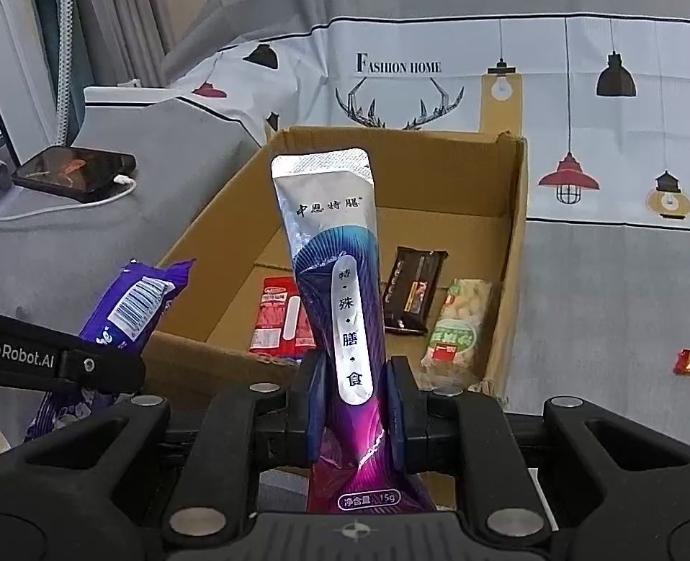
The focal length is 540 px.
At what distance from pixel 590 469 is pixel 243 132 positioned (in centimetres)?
63.4

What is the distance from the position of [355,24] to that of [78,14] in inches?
22.64

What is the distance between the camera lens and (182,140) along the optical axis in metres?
0.597

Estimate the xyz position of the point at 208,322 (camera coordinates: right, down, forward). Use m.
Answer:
(-0.131, 0.041, 0.508)

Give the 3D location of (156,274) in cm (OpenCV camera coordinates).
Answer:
(-8.7, -0.2, 23.9)

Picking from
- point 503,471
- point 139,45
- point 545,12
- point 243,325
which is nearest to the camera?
point 503,471

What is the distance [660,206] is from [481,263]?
26.7 cm

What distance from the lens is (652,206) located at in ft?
1.935

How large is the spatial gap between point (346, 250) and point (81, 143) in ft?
2.022

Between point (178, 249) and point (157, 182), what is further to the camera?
point (157, 182)

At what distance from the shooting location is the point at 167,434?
0.089 metres

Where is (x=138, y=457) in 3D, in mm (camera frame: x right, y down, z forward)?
(-32, 28, 76)

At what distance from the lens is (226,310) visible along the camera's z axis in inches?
21.09

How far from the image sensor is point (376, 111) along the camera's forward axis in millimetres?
771

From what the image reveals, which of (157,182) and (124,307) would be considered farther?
(157,182)

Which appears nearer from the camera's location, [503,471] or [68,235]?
[503,471]

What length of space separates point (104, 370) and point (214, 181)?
17.12 inches

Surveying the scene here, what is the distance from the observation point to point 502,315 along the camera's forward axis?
0.342 meters

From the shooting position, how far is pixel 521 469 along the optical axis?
0.071 metres

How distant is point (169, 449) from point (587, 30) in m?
0.765

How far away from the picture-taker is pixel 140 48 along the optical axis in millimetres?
1073

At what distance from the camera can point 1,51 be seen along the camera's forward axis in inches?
38.94

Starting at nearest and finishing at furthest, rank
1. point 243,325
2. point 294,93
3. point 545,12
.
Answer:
point 243,325 < point 545,12 < point 294,93
